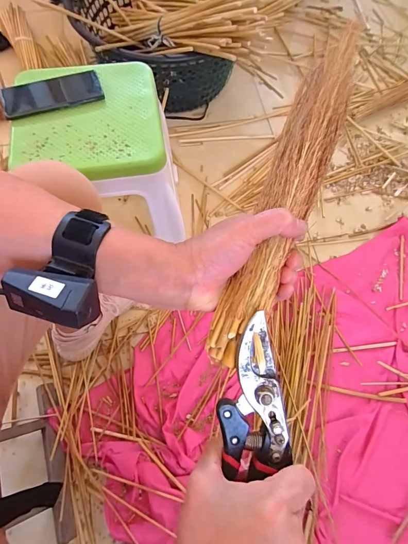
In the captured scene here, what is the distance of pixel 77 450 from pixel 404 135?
1208 millimetres

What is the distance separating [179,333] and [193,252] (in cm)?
50.8

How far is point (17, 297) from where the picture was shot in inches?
9.27

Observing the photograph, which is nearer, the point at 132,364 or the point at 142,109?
the point at 142,109

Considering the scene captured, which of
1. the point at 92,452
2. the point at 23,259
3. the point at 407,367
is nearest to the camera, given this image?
the point at 23,259

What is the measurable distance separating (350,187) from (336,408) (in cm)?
59.6

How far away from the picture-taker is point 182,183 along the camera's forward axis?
91.8 cm

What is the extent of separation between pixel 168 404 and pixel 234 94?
3.165 ft

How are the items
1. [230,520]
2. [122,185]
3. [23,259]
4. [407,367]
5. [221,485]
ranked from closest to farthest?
[230,520], [221,485], [23,259], [122,185], [407,367]

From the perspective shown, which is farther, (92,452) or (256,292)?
(92,452)

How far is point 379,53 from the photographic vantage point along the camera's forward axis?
1130 mm

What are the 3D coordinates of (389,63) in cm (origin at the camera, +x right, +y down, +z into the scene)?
(65.0, -73.1, 111.4)

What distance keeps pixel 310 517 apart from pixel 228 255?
60.8 centimetres

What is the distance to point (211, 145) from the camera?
0.960 metres

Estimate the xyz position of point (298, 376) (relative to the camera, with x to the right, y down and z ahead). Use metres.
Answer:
(0.199, 0.220, 0.671)

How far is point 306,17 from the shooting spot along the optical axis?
47.32 inches

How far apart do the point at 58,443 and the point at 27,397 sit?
0.132 metres

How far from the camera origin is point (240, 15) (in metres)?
0.661

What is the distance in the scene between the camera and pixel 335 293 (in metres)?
0.764

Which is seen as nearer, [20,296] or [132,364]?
[20,296]

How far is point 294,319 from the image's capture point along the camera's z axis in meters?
0.729

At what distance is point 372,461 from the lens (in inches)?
25.36

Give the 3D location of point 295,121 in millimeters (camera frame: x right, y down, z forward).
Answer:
(82, -135, 285)
